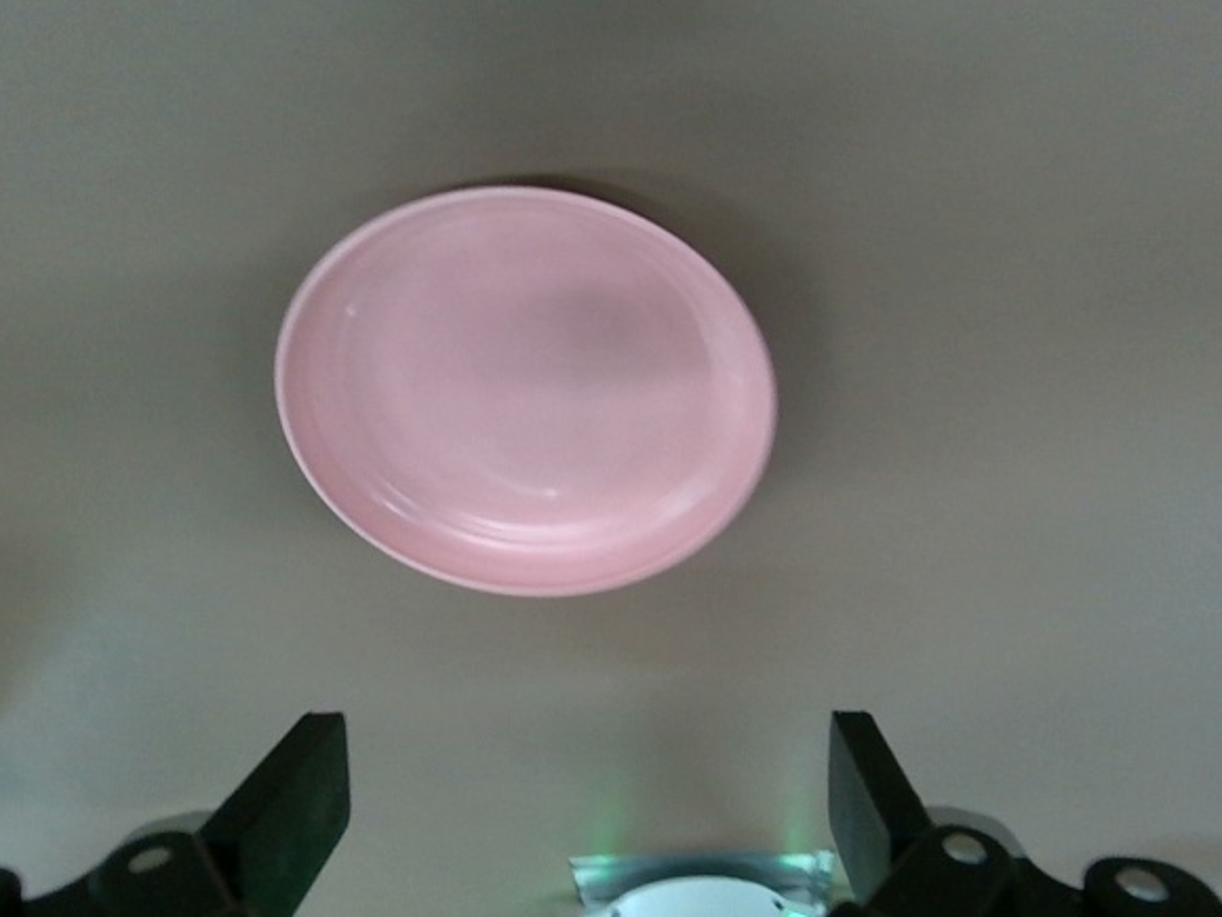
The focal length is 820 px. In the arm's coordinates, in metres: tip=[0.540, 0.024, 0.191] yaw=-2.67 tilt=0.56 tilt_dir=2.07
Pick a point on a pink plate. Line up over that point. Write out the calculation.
Pink plate: at (525, 395)
Where the gripper would land: (602, 281)
Gap right in the image ~ -0.036 m
Gap up in the image ~ -0.053 m
Image right, in the arm's axes = (cos(yaw), sin(yaw)) = (cos(-2.67), sin(-2.67)) = (-0.891, -0.454)
Image up, in the arm's axes = (-sin(yaw), cos(yaw)) = (0.454, -0.891)
Move = gap right * image right + gap up * image up = -0.036 * (-0.891, -0.454) + (-0.053) * (0.454, -0.891) = (0.008, 0.064) m
New position = tip + move = (0.540, 0.024) + (0.008, 0.064) = (0.548, 0.088) m
Length of the move = sqrt(0.008**2 + 0.064**2) = 0.064 m
Lined up to begin with (within 0.02 m)? 0.064 >= 0.02, so no
